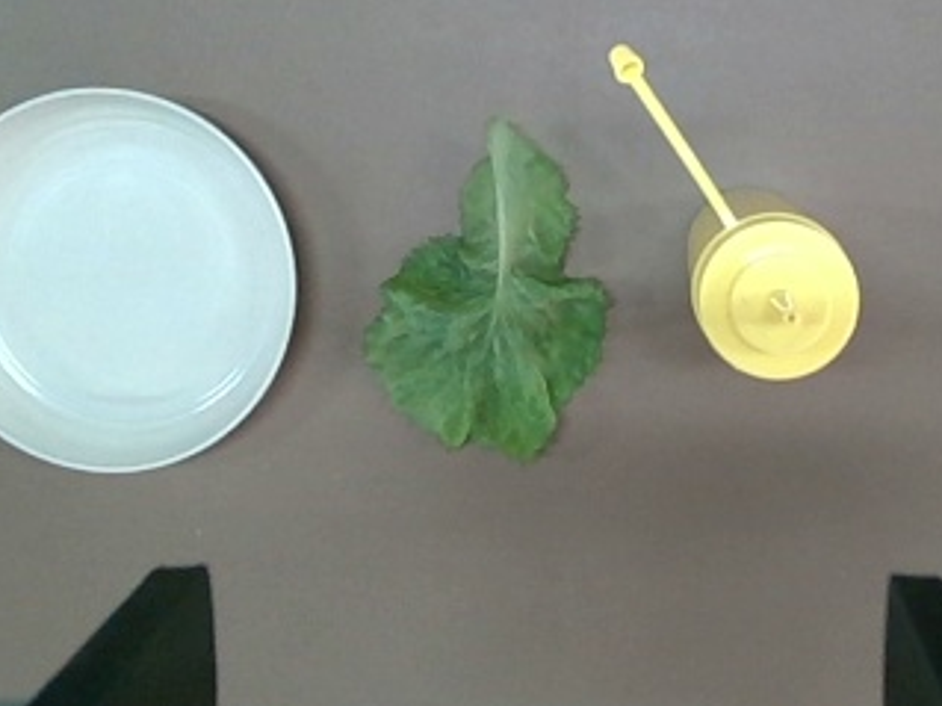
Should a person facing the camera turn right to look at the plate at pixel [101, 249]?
yes

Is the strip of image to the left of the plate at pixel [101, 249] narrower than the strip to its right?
yes

